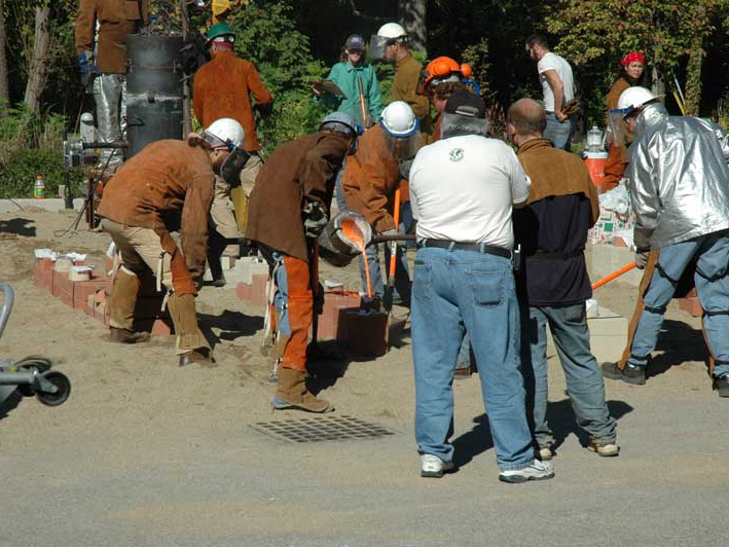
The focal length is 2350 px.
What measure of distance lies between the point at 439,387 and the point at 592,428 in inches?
49.3

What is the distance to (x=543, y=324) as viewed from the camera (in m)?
11.5

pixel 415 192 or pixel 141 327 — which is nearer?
pixel 415 192

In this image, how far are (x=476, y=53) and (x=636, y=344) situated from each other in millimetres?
26862

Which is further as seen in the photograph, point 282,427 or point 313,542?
point 282,427

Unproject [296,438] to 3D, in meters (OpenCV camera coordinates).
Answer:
(-0.36, 0.88, 12.54)

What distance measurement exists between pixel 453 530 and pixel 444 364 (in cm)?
154

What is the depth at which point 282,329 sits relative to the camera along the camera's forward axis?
1372 cm

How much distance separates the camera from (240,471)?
36.6ft

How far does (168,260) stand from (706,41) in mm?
26449

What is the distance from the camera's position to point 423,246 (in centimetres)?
1076

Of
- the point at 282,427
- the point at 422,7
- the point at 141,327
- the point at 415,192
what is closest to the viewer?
the point at 415,192

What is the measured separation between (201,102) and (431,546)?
10957mm

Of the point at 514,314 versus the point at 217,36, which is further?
the point at 217,36

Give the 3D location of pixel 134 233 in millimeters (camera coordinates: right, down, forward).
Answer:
(-1467, -252, 14959)

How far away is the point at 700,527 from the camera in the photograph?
9393mm

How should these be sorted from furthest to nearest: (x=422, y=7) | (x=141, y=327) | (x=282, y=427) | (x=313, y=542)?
1. (x=422, y=7)
2. (x=141, y=327)
3. (x=282, y=427)
4. (x=313, y=542)

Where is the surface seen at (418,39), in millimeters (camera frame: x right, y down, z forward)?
(905, -3883, 39017)

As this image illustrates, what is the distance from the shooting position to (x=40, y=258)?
19.7m

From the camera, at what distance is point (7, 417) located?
13127 millimetres

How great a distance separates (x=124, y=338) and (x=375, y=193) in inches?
83.4

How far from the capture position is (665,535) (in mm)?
9211

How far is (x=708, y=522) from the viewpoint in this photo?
375 inches
